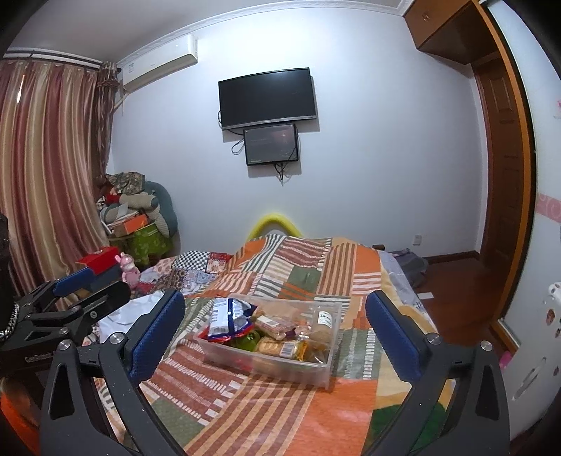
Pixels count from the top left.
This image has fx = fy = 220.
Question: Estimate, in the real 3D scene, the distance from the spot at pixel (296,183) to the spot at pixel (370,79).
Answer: ~1.08m

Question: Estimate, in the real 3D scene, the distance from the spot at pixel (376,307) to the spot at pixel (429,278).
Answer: ~1.88m

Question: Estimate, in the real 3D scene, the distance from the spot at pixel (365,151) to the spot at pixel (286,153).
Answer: ~0.60m

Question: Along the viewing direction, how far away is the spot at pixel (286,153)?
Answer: ~1.48m

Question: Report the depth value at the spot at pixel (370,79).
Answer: ~1.27m

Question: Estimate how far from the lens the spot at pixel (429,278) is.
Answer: ~1.45m

